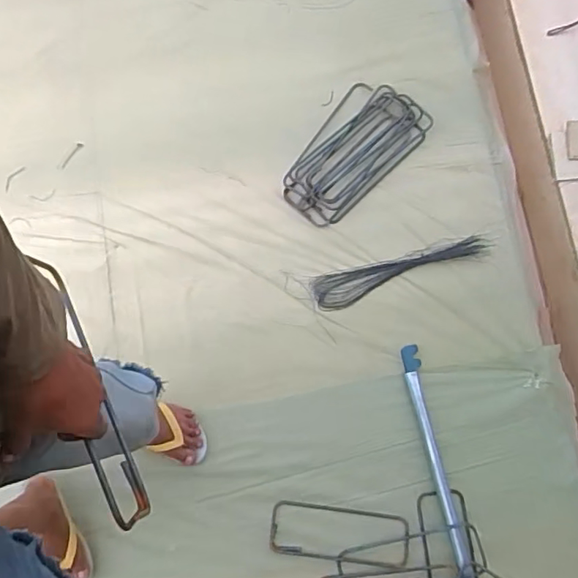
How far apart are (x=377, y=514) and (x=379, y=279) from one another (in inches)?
21.38

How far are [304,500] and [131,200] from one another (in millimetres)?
838

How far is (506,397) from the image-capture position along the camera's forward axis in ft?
4.19

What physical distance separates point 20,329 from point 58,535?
91.7cm

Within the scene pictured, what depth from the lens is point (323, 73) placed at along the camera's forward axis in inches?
57.69

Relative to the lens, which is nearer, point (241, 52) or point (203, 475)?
point (203, 475)

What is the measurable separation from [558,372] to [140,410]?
3.263 feet

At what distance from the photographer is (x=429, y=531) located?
118.6cm

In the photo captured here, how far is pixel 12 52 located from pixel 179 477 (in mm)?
1246

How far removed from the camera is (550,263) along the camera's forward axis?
1.41 m

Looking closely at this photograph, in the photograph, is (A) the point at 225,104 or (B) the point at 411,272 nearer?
(B) the point at 411,272

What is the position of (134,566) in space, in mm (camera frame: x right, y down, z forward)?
(-342, 617, 1205)

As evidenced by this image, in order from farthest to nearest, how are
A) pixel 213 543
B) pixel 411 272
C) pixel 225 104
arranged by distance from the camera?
pixel 225 104 > pixel 411 272 > pixel 213 543

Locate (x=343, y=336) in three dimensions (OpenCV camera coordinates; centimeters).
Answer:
(13.2, 11.4, 131.5)

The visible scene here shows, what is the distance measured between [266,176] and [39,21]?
0.82 meters

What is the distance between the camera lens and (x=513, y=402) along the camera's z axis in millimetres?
1274

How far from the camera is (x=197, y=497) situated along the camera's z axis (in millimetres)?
1196

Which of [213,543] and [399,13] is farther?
[399,13]

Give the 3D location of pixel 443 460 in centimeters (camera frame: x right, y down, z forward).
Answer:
(35.2, 39.3, 124.0)

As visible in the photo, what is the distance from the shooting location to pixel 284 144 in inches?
56.14

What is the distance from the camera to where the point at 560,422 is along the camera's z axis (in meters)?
1.27

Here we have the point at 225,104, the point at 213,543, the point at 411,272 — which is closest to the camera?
the point at 213,543

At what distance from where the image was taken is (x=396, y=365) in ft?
4.23
